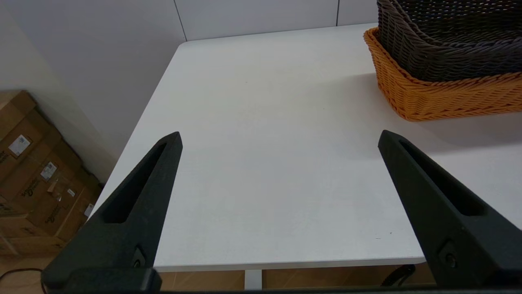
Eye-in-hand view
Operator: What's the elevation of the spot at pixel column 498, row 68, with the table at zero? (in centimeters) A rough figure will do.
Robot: 9 cm
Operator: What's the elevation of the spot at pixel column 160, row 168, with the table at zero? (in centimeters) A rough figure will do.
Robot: 22 cm
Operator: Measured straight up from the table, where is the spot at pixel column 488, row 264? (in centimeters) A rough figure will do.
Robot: 22 cm
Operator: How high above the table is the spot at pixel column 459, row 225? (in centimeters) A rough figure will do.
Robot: 22 cm
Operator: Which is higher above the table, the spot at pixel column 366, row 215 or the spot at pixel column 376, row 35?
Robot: the spot at pixel column 376, row 35
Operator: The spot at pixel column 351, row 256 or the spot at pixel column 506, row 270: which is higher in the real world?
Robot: the spot at pixel column 506, row 270
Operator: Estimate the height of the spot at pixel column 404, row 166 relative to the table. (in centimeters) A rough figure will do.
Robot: 21 cm
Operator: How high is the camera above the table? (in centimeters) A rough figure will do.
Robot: 29 cm
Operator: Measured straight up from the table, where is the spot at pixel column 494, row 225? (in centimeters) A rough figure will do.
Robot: 22 cm
